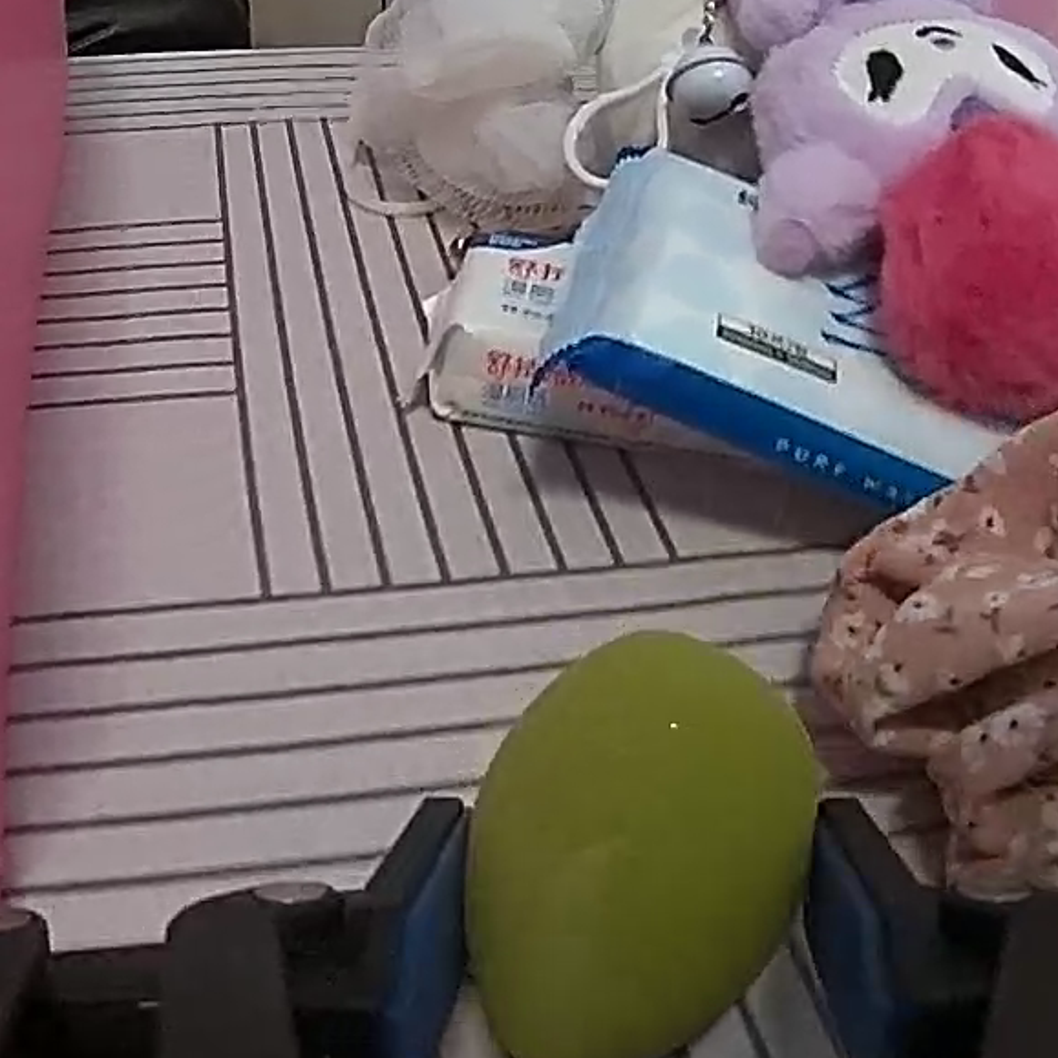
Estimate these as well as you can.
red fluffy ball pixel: (1020,269)
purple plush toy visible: Yes.
